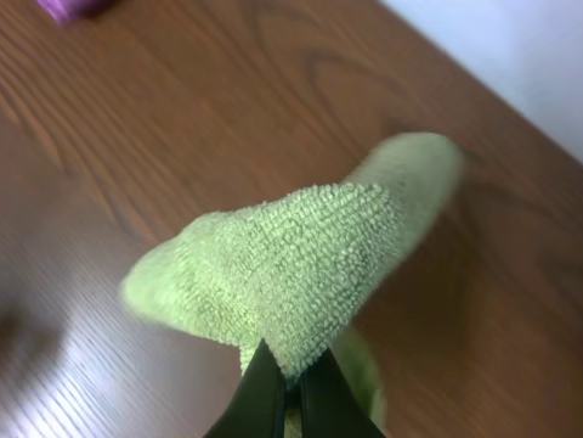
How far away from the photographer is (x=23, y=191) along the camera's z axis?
0.367 metres

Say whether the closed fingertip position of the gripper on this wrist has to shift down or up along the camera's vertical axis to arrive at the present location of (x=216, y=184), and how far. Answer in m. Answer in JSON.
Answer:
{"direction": "up", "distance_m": 0.067}

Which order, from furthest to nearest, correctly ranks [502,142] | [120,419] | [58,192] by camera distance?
1. [502,142]
2. [58,192]
3. [120,419]

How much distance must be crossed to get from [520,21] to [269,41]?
0.772 ft

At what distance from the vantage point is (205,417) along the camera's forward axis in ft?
1.104

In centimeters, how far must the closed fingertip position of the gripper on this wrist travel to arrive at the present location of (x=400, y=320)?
28.7

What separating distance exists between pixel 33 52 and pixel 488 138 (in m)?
0.469

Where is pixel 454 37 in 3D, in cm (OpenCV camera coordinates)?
(17.1, -19.0, 41.1)

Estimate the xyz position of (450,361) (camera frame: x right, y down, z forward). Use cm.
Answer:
(14.2, 12.8, 35.3)

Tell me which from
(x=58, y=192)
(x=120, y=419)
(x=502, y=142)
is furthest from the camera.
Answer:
(x=502, y=142)

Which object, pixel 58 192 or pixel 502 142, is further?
pixel 502 142

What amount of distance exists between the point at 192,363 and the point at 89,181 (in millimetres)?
195

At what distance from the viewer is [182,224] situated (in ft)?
1.204

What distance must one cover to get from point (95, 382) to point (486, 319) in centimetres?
35.3

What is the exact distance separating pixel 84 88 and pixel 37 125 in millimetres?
59

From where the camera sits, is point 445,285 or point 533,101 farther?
point 533,101

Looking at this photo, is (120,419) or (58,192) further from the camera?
(58,192)

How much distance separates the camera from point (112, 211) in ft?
1.202

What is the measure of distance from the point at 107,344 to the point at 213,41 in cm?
31.0

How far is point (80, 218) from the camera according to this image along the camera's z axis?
1.194 feet

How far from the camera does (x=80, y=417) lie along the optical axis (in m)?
0.332

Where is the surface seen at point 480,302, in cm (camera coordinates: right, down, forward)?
(17.4, 7.7, 36.4)

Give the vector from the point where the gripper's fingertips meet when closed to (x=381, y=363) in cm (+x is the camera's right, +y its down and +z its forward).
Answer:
(8.2, 9.3, 25.6)

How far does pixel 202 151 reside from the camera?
0.381 metres

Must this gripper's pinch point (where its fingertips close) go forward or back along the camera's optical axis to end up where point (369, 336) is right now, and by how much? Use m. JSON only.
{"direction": "forward", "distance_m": 0.260}

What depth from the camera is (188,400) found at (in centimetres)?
33.9

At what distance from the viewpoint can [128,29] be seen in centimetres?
40.2
